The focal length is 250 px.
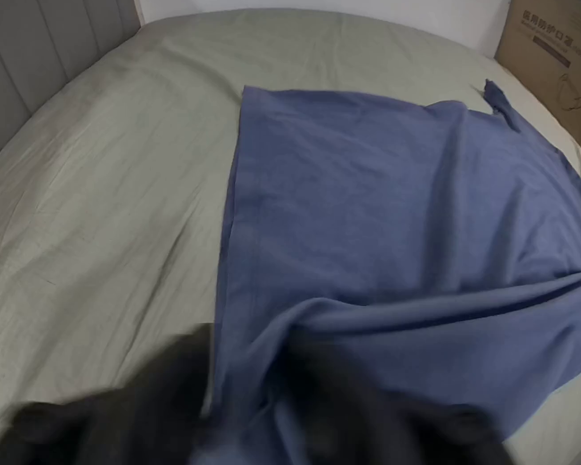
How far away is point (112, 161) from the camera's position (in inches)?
8.15

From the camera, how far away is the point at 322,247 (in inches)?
6.70

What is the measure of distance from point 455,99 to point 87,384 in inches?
22.31

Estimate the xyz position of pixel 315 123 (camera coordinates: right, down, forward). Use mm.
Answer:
(28, -109, 242)

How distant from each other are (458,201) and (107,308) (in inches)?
11.93

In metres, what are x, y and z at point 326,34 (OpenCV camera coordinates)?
(0.101, -0.440, 0.453)

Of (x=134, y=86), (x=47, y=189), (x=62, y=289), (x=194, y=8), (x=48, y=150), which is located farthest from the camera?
(x=194, y=8)

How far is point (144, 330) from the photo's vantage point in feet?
0.44

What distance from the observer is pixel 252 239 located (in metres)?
0.17

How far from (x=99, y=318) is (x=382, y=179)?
0.823 ft

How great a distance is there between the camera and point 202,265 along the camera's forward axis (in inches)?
6.36

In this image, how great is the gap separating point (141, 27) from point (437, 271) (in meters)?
1.06

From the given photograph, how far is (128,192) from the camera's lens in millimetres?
188

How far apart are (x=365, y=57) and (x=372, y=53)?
0.147 ft

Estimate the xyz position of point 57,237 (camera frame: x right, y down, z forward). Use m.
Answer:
(-0.202, 0.008, 0.157)

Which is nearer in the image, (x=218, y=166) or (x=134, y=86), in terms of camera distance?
(x=218, y=166)

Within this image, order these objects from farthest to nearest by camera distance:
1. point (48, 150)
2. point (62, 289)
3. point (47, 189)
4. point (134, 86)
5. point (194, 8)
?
1. point (194, 8)
2. point (134, 86)
3. point (48, 150)
4. point (47, 189)
5. point (62, 289)

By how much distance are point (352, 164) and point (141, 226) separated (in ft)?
0.61

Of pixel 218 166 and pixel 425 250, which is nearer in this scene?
pixel 425 250

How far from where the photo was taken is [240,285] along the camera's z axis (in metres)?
0.15

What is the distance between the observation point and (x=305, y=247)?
0.17m

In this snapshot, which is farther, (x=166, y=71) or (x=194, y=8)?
(x=194, y=8)

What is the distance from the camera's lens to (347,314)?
0.14 meters
